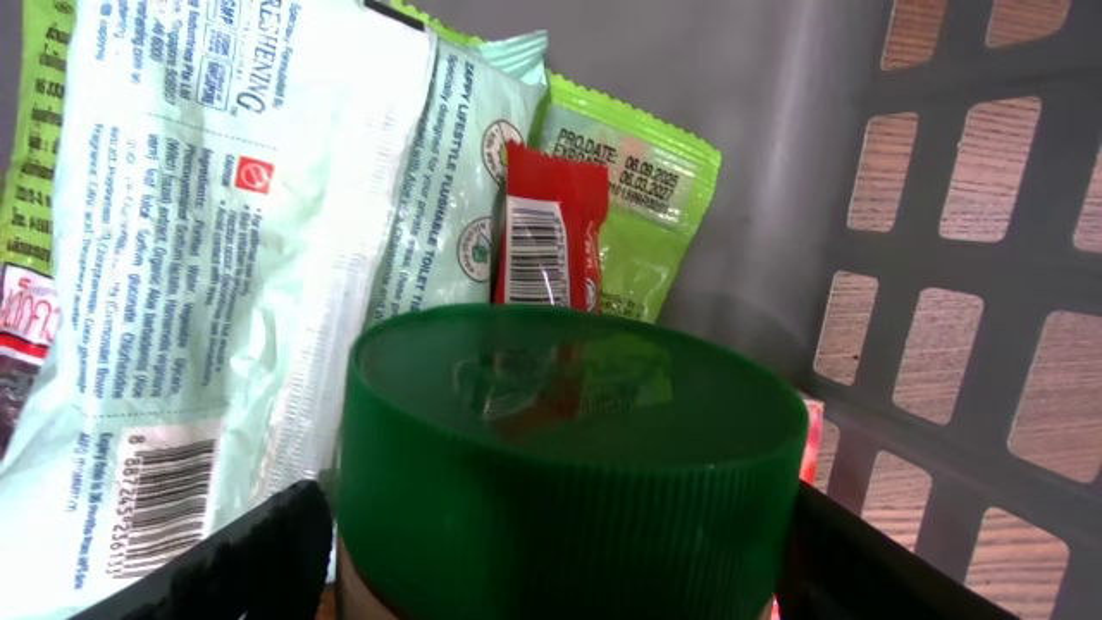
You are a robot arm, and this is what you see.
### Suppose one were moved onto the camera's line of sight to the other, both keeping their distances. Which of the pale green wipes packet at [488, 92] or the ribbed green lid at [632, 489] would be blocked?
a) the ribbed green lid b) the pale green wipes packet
b) the pale green wipes packet

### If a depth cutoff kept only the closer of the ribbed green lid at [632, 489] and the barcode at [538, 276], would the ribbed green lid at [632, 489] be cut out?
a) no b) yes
a) no

